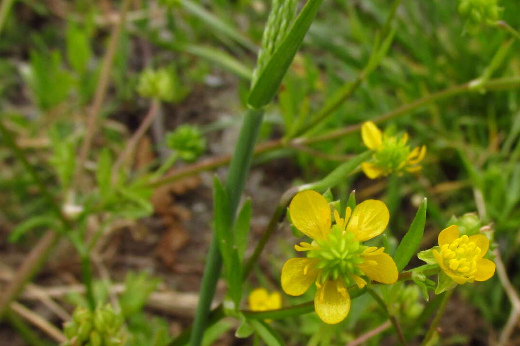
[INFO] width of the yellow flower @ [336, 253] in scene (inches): 0.6
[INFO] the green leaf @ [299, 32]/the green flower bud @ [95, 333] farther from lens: green flower bud
